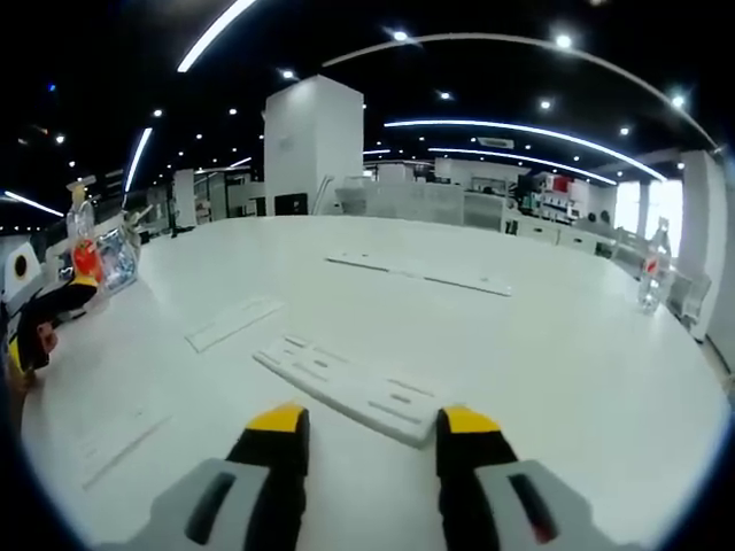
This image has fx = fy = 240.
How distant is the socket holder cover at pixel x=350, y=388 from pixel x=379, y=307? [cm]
around 12.0 centimetres

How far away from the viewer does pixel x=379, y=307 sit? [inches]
around 10.0 inches

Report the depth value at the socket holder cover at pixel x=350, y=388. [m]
around 0.147 metres

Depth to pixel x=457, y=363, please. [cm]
around 16.9 centimetres

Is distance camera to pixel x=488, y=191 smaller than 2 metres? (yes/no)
no

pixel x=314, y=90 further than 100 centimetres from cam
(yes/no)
yes

